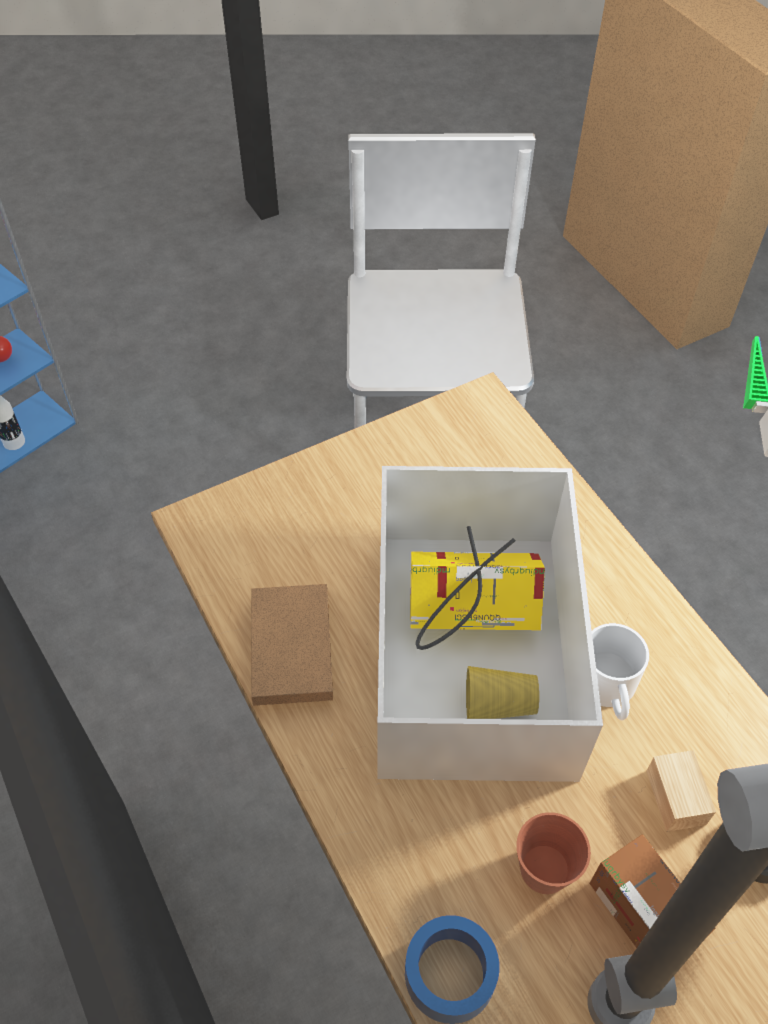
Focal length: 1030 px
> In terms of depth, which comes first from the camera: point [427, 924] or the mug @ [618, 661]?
point [427, 924]
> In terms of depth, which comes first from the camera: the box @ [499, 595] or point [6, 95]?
the box @ [499, 595]
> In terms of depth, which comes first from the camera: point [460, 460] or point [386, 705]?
point [386, 705]
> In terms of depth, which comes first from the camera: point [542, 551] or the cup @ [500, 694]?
the cup @ [500, 694]
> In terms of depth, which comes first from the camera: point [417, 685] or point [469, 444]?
point [417, 685]
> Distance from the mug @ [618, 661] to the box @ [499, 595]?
0.19 metres
